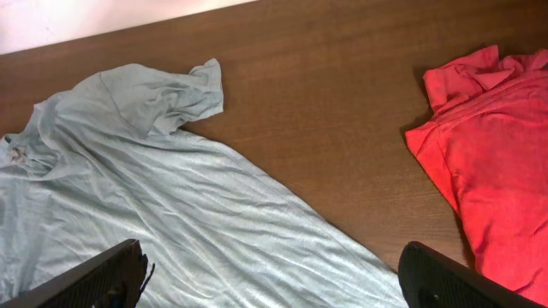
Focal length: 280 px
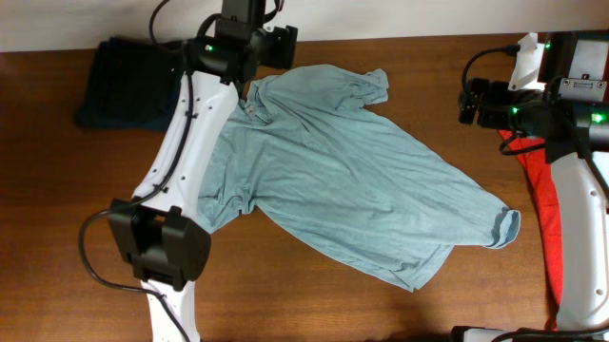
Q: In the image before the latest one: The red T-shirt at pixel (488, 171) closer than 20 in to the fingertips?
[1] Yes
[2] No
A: [1]
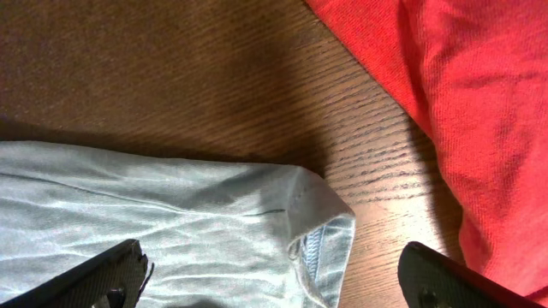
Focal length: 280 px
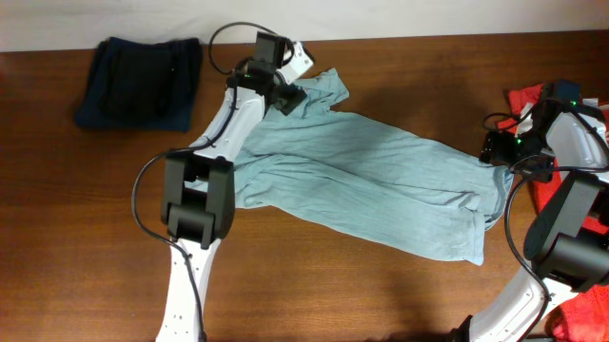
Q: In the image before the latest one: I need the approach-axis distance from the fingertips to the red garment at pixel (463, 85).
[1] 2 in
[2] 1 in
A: [2]
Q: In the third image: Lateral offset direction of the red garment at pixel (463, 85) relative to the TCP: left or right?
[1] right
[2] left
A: [1]
